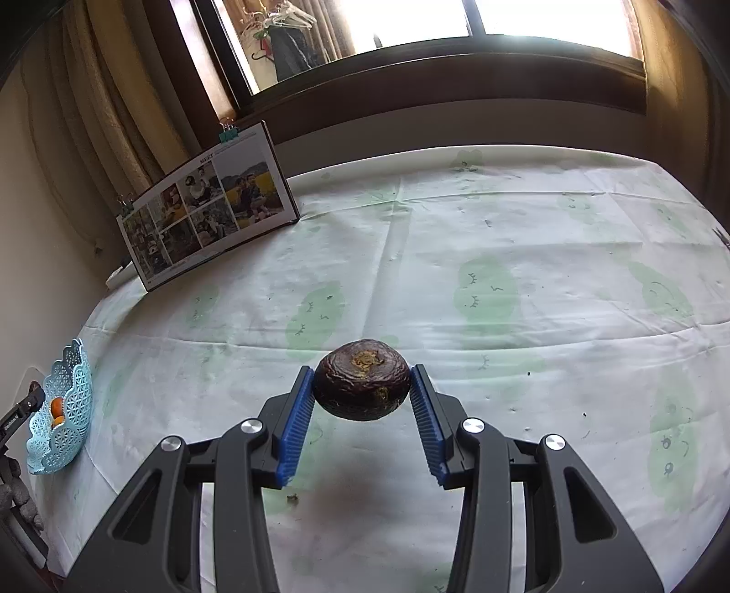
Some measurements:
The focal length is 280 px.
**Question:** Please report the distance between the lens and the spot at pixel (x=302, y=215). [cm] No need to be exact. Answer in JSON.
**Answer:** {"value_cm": 34}

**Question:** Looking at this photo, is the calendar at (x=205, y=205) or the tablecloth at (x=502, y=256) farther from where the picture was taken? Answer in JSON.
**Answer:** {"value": "calendar"}

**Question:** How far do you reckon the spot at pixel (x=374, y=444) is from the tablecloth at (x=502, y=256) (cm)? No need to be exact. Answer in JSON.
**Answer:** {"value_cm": 16}

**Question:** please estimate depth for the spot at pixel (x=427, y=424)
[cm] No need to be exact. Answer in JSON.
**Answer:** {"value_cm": 8}

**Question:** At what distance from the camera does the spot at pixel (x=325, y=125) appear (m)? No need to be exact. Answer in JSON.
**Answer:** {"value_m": 0.59}

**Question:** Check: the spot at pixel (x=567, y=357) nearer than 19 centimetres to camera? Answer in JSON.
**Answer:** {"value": true}

